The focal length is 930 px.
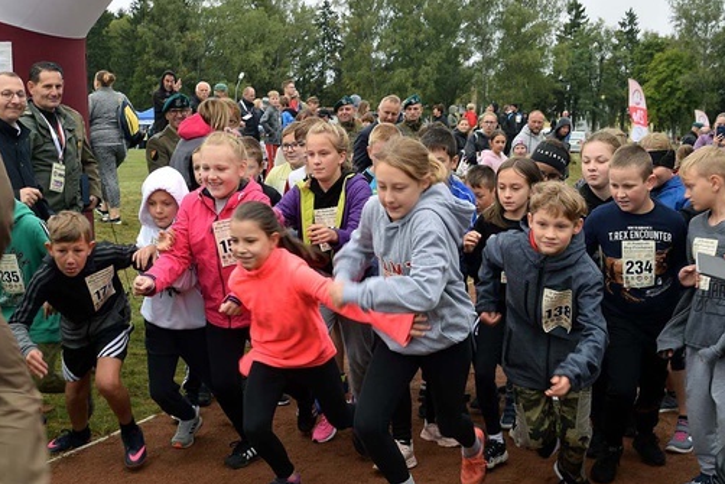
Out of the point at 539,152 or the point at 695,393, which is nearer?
the point at 695,393

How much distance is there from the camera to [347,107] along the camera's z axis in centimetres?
1265

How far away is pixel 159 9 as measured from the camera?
73.2 m

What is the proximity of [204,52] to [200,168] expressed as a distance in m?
71.4

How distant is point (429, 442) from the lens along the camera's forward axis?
6.05m

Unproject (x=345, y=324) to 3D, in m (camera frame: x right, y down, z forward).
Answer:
(-0.11, 0.53, 5.96)

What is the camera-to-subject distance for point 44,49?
8.61 meters

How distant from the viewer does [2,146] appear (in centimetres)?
659

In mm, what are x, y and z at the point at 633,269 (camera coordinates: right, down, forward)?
(1529, 156, 5284)

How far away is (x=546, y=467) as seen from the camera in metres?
5.57

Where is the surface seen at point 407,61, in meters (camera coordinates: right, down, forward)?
(3.83, -15.19, 79.49)

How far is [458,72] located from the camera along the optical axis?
79.5 m

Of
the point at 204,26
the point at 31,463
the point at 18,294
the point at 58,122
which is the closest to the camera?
the point at 31,463

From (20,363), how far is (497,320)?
2.56 meters

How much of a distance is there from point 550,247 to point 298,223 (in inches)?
72.4

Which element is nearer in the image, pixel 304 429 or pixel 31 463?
pixel 31 463

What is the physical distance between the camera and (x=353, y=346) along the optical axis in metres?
5.82

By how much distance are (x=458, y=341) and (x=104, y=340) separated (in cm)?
226

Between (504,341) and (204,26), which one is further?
(204,26)

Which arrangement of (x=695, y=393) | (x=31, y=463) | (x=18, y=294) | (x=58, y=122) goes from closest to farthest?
(x=31, y=463), (x=695, y=393), (x=18, y=294), (x=58, y=122)

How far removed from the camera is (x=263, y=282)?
4857 mm

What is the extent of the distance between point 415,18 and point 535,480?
254 ft

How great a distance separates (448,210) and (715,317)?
5.14 feet
